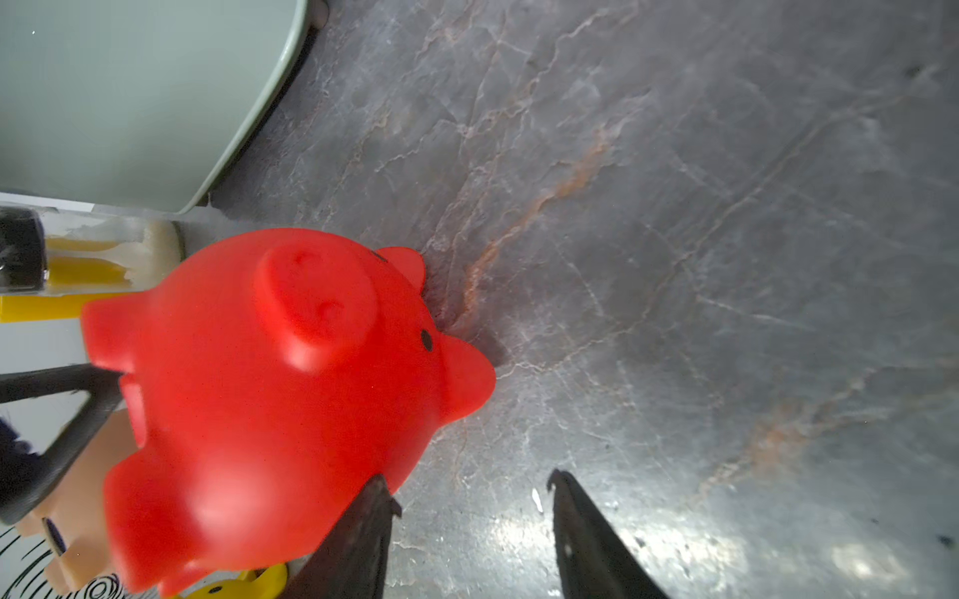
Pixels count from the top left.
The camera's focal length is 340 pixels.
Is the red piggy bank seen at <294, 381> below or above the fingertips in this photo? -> The red piggy bank seen at <294, 381> appears above the fingertips in the photo.
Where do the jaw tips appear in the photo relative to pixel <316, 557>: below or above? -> In the photo, the jaw tips are above pixel <316, 557>.
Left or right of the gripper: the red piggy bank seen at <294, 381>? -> Hmm, left.
